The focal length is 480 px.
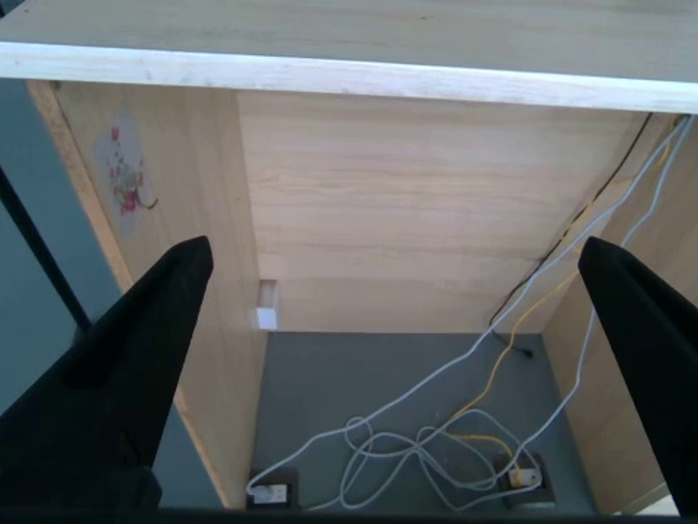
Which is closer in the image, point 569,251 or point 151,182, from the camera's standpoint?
point 151,182

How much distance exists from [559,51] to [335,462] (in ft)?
3.146

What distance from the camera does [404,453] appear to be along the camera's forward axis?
104.8 centimetres

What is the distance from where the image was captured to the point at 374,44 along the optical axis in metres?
0.254

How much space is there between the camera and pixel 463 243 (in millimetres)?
1016

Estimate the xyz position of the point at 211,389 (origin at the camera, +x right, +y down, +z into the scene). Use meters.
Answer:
(-0.194, 0.183, 0.683)

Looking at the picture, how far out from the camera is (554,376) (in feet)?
3.852

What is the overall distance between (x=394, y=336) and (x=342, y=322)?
0.139 metres

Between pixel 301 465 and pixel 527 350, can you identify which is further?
pixel 527 350

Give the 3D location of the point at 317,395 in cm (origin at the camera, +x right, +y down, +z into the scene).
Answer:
(-7.2, 31.4, 111.6)

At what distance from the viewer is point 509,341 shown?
1.233 m

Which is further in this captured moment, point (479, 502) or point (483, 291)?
point (483, 291)

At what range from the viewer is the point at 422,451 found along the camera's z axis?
41.45 inches

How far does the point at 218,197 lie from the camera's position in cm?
67.8

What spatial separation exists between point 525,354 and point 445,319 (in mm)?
226

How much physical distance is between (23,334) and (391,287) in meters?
0.958

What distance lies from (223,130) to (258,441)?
0.684 metres

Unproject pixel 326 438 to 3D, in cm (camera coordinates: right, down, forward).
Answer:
(-4.9, 39.6, 106.0)

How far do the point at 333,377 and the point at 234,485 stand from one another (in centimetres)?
34.9

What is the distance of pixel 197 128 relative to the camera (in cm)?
55.9

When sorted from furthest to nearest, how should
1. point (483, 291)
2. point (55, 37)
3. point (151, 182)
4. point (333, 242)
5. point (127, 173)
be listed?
point (483, 291) → point (333, 242) → point (151, 182) → point (127, 173) → point (55, 37)

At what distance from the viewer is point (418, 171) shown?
2.864ft

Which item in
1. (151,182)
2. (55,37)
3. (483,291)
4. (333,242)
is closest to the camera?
(55,37)
